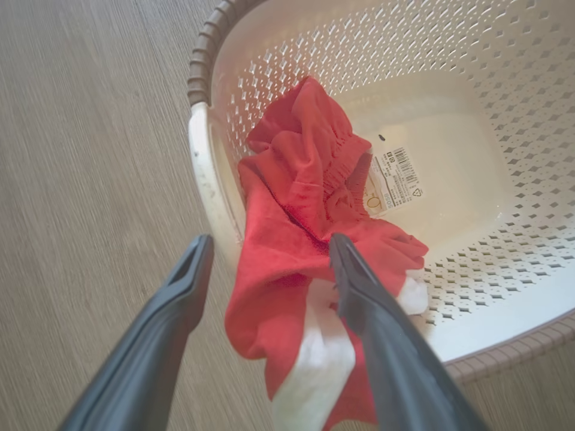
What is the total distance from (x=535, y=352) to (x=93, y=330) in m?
0.35

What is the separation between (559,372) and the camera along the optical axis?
0.31 metres

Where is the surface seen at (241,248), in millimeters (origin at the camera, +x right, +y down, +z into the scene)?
(-21, 15, 131)

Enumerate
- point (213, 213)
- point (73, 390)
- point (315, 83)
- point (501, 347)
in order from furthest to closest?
point (73, 390) → point (315, 83) → point (501, 347) → point (213, 213)

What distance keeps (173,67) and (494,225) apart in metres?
0.37

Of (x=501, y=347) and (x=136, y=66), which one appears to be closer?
(x=501, y=347)

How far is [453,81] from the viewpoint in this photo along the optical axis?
298 mm

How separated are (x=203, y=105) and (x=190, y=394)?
0.895 ft

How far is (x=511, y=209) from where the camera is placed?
29.1 cm

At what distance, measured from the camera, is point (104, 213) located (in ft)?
0.96

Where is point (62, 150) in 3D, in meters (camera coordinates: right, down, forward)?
(-0.236, -0.068, 0.293)

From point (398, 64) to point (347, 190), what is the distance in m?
0.13

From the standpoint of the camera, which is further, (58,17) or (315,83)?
(58,17)

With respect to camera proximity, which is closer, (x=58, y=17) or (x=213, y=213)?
(x=213, y=213)

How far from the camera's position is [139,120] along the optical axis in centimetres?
30.0

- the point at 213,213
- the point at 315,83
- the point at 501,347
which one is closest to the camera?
the point at 213,213

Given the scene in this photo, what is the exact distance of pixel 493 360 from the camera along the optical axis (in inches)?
5.82

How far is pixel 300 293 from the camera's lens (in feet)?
0.43

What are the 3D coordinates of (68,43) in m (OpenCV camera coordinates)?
(-0.240, -0.189, 0.300)

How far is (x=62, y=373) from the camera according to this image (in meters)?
0.28

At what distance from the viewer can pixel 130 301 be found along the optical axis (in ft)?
0.94

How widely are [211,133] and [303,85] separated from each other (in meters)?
0.12

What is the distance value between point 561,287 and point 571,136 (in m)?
0.14
